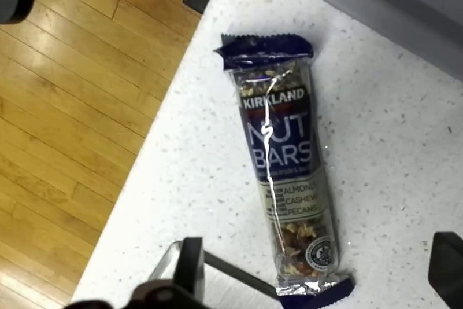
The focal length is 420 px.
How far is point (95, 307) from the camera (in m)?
0.106
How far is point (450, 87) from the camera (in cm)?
20.5
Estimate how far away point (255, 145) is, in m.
0.217
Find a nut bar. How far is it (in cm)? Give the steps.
Location: (288, 174)
Opposite edges: (260, 35), (328, 305)
Size in the image = √((328 - 260)² + (305 - 35)²) = 278 px
Real size ≈ 15.5 cm
Depth = focal length · real size / size in the image = 420 · 15.5 / 278 = 23.4 cm
